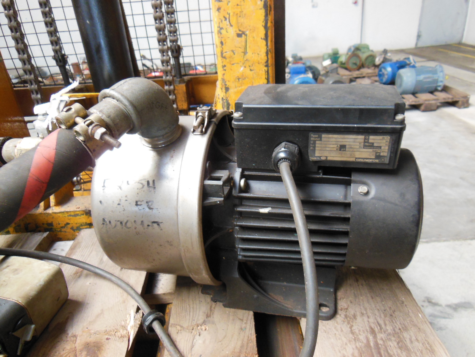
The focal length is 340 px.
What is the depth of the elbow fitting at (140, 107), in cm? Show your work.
Edge pixels: (118, 81), (172, 142)
Physical size ≈ 8.1 cm
Apparent size = sqrt((172 - 118)^2 + (142 - 81)^2) = 81 px
Distance from the camera = focal length * physical size / apparent size = 340 * 8.1 / 81 = 34.0 cm
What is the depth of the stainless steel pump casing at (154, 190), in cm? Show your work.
Edge pixels: (179, 116), (178, 275)
Physical size ≈ 20.5 cm
Apparent size = sqrt((179 - 178)^2 + (275 - 116)^2) = 159 px
Distance from the camera = focal length * physical size / apparent size = 340 * 20.5 / 159 = 43.8 cm
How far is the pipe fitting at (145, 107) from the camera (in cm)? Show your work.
Edge pixels: (119, 81), (173, 141)
Physical size ≈ 8.1 cm
Apparent size = sqrt((173 - 119)^2 + (141 - 81)^2) = 81 px
Distance from the camera = focal length * physical size / apparent size = 340 * 8.1 / 81 = 34.0 cm
